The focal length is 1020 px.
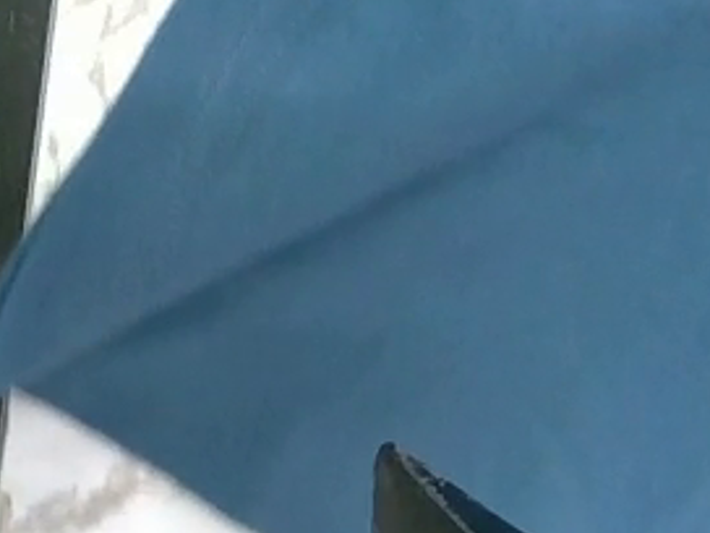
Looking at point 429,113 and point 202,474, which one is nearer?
point 429,113

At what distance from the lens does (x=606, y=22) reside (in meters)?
0.186

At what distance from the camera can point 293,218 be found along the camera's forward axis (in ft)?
0.579

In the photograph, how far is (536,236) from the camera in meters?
0.203

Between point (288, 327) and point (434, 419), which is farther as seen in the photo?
point (434, 419)

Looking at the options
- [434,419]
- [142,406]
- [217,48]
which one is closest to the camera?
[217,48]

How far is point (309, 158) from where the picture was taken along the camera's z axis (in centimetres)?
17.6

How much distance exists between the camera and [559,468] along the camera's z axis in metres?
0.230

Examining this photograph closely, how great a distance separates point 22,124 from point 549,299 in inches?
4.22

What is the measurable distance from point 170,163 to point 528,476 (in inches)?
4.39

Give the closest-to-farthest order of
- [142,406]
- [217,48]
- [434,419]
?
[217,48]
[142,406]
[434,419]

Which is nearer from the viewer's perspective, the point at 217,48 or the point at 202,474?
the point at 217,48

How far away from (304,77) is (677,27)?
67mm

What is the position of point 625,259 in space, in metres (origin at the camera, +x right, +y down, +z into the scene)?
(0.052, -0.001, 0.211)

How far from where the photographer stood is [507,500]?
9.03 inches

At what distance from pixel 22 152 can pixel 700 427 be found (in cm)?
15.6

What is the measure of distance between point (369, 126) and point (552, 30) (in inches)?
1.37

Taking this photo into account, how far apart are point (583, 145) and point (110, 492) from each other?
0.370 feet

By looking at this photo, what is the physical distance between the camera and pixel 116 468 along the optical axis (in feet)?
0.654

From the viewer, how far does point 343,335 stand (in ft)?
0.654

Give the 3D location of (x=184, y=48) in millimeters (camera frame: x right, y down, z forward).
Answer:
(-27, -34, 161)

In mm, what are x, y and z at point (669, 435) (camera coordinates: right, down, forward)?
(68, 37, 235)

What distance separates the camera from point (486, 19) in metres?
0.178
